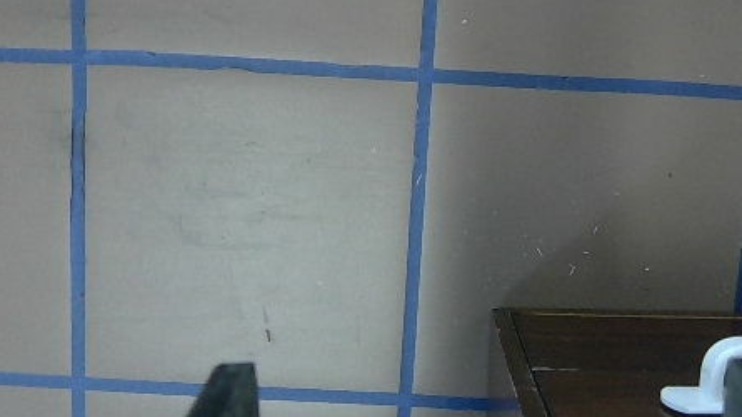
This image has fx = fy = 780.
> I need the offset from my fingertips to the handle along my own left/right, up/down and forward/back axes. In millimeters, please. Positive means right and down and forward.
122, 124, 228
